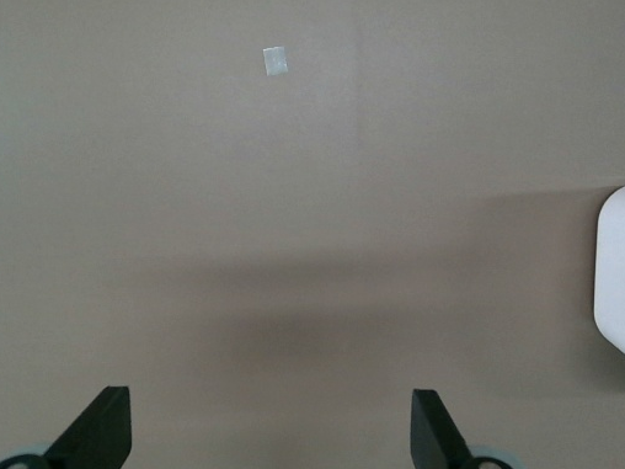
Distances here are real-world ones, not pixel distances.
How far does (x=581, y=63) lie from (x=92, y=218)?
0.62m

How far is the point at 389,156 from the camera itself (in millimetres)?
582

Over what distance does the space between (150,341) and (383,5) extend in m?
0.51

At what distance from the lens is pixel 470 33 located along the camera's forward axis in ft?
1.82

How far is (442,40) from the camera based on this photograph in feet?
1.82

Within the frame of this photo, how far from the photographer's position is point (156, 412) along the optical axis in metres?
0.65

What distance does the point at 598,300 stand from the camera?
0.60 meters

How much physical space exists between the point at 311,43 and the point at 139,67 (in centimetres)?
20.9

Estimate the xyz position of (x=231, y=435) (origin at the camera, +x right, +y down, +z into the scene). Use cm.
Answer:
(-11.0, 27.4, 65.5)

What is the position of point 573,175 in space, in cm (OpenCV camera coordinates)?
(31.9, -7.2, 58.3)

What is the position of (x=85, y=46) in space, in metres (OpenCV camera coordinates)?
(-0.272, -0.225, 0.555)

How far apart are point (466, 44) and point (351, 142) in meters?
0.18

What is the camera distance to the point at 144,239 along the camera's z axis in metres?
0.60

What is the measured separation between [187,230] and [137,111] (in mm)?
158

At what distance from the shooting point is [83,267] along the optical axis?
1.994ft

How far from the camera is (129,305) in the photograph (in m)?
0.62

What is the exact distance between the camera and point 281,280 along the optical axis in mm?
613

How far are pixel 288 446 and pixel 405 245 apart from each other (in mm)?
318
